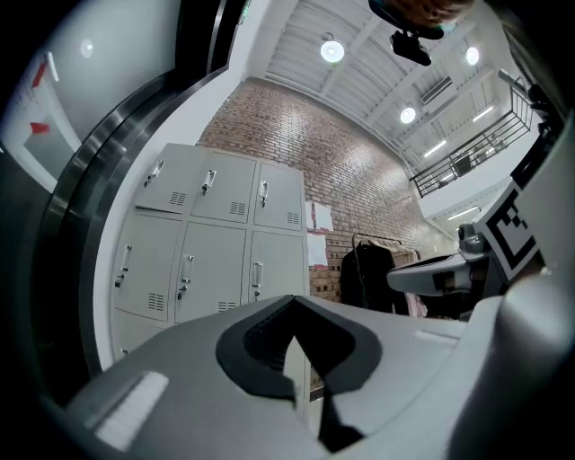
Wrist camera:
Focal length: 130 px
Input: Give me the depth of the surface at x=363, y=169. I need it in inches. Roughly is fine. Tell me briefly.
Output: The distance between the lens and the surface at x=363, y=169 is 87 inches.
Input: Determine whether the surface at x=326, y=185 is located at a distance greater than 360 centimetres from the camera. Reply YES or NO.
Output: NO.
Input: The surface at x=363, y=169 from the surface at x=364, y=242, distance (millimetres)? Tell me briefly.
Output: The straight-line distance between the surface at x=363, y=169 and the surface at x=364, y=242 is 1711 millimetres.
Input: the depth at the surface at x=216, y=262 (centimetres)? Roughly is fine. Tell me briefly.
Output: From where the picture was taken, the surface at x=216, y=262 is about 51 centimetres away.
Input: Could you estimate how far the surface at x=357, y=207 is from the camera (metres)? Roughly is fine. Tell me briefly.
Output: The camera sees the surface at x=357, y=207 at a depth of 1.68 metres.
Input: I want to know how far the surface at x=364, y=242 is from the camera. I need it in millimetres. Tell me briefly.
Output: Along the camera's viewing axis, the surface at x=364, y=242 is 1193 millimetres out.
